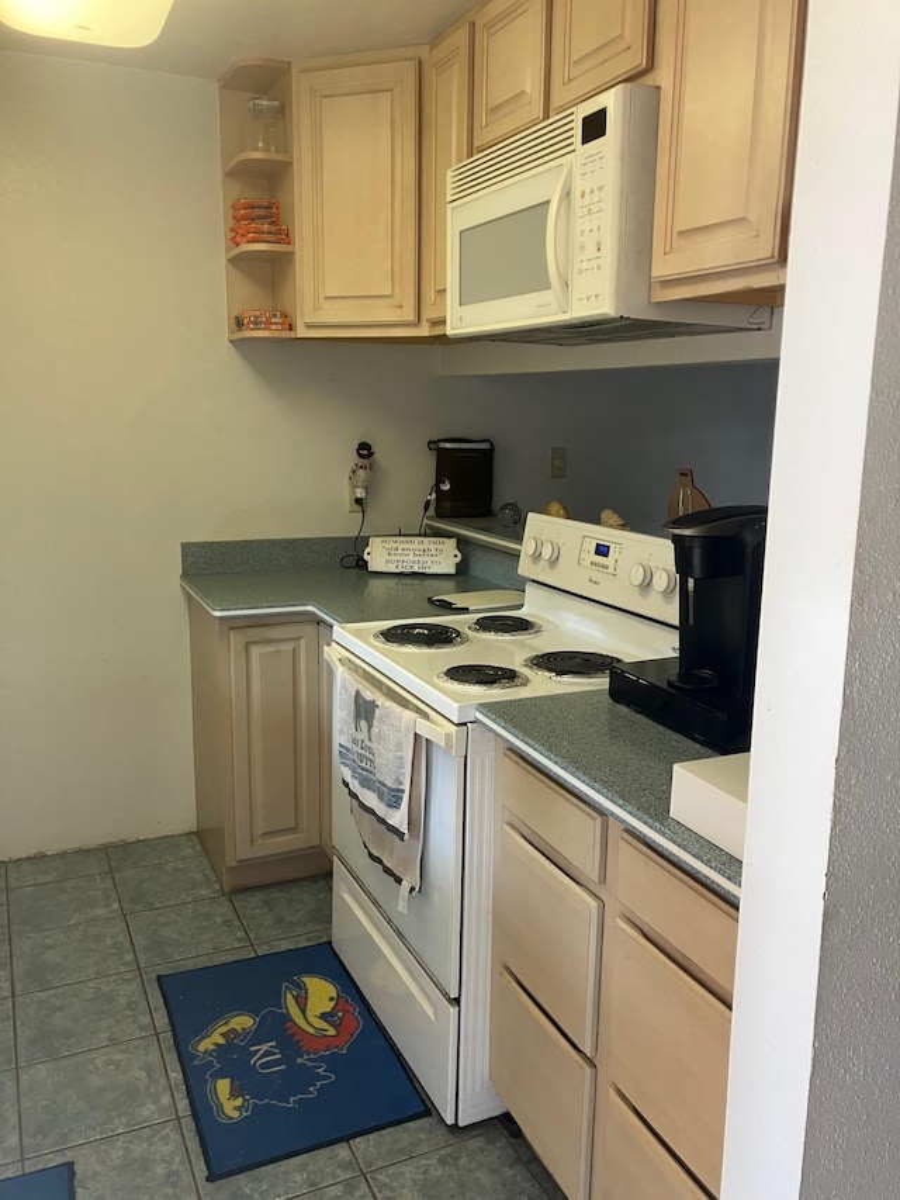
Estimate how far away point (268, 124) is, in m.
2.822
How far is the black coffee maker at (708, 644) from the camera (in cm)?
153.5
